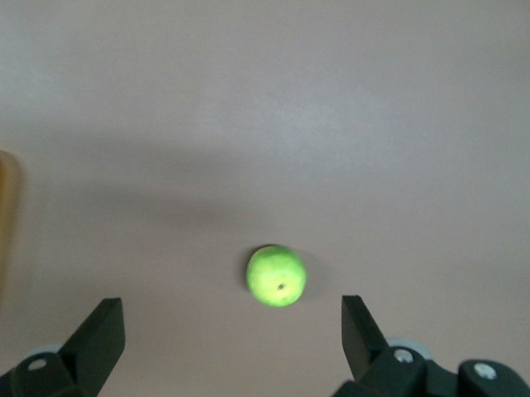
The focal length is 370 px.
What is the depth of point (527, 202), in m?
0.53
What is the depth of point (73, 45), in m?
0.51
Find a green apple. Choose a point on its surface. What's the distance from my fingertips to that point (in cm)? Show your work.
Where the fingertips would meet: pixel (232, 303), depth ≈ 16.4 cm
Green apple: pixel (278, 275), depth ≈ 46.9 cm
Ahead = object depth - fingertip depth = 46.9 - 16.4 = 30.5 cm
Right of the fingertips ≈ 3.7 cm
Down from the fingertips ≈ 7.6 cm
Straight-line distance = √(ahead² + right² + down²) = √(30.5² + 3.7² + 7.6²) = 31.6 cm
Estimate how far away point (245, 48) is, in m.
0.51
